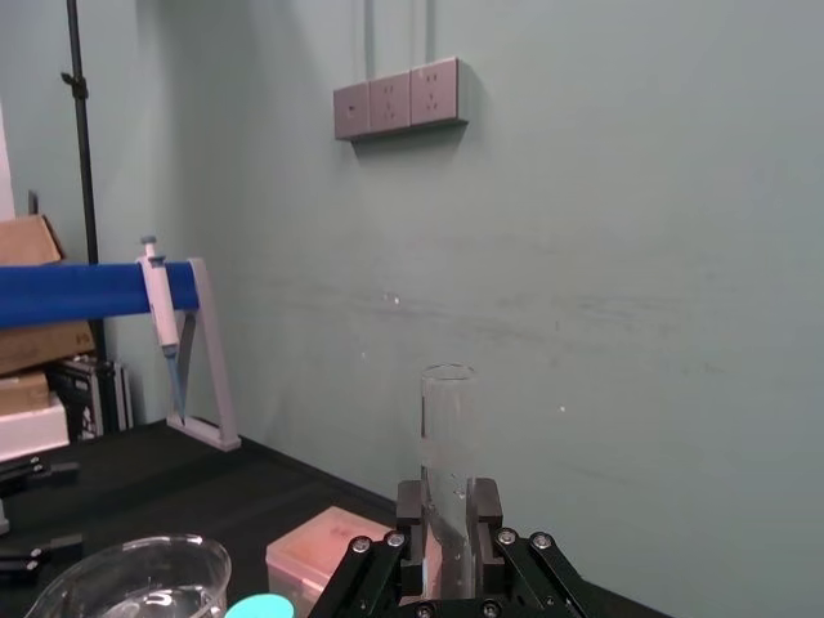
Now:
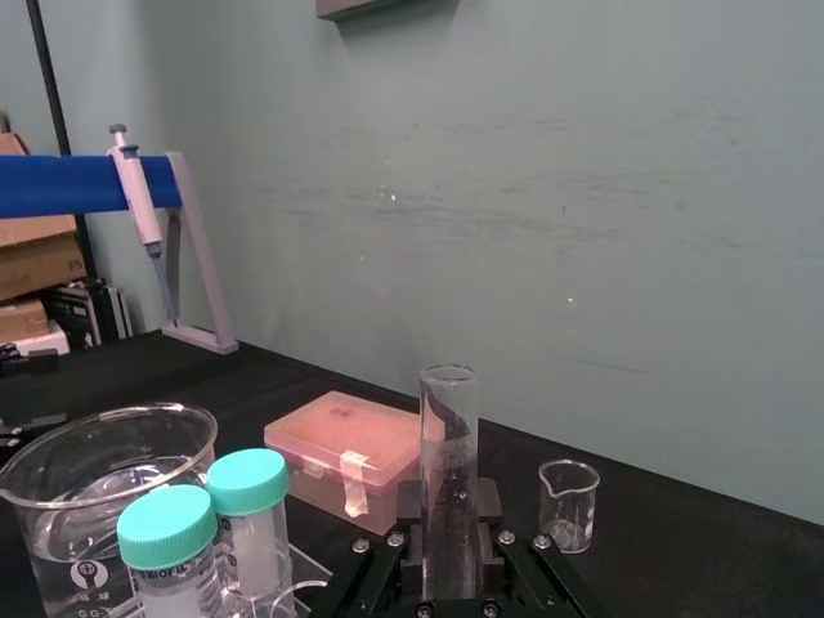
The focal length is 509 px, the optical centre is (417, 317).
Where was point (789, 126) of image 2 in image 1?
[759, 267]
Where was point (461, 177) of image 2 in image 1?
[462, 287]
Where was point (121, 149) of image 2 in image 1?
[150, 259]
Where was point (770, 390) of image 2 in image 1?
[758, 512]
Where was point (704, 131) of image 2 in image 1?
[684, 265]
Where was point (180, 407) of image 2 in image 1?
[199, 540]
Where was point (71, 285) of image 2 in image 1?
[76, 358]
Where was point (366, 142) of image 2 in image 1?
[374, 249]
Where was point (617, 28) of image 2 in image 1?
[604, 171]
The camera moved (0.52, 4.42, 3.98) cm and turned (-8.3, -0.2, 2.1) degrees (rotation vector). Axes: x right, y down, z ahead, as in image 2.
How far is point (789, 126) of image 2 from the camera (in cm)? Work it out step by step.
Match in image 1: (759, 267)
Lens distortion: small
Corrected for the turn = (759, 267) rotated by (8.3, 0.2, -2.1) degrees = (767, 178)
Parallax in y = 178 - 126 = 52 px
Pixels from centre = 178 - 317 = -139 px
Depth = (focal length * move down - pixels from centre * move ahead) / parallax = (509 * 4.42 - (-139) * 3.98) / 52 = (2249.78 - (-553.22)) / 52 = 2803 / 52 = 53.9 cm
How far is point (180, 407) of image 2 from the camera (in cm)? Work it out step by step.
Match in image 1: (199, 540)
Lens distortion: small
Corrected for the turn = (199, 540) rotated by (8.3, 0.2, -2.1) degrees = (219, 464)
Parallax in y = 464 - 407 = 57 px
Pixels from centre = 464 - 317 = 147 px
Depth = (focal length * move down - pixels from centre * move ahead) / parallax = (509 * 4.42 - 147 * 3.98) / 57 = (2249.78 - 585.06) / 57 = 1664.72 / 57 = 29.2 cm
